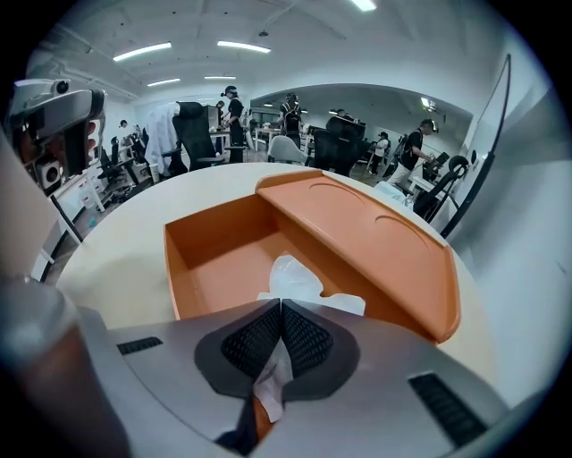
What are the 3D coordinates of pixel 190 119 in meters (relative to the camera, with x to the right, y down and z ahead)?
(-0.901, -1.069, 0.913)

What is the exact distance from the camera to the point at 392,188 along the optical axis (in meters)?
0.897

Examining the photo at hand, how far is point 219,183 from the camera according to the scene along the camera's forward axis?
1.156ft

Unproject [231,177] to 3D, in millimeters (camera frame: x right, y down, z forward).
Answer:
(-165, -166, 390)

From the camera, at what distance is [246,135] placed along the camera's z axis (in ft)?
6.317

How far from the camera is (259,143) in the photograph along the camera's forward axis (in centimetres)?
468.9

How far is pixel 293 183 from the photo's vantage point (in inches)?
7.99

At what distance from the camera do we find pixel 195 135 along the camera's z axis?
38.94 inches

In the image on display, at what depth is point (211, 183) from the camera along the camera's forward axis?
1.140ft

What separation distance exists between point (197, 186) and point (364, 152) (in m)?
1.376

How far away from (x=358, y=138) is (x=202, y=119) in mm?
1552

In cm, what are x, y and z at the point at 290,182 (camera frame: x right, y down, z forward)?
(0.9, -7.6, 20.4)

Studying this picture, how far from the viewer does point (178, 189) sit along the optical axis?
1.024 feet

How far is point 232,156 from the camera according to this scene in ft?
6.472

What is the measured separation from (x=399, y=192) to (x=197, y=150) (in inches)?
70.55
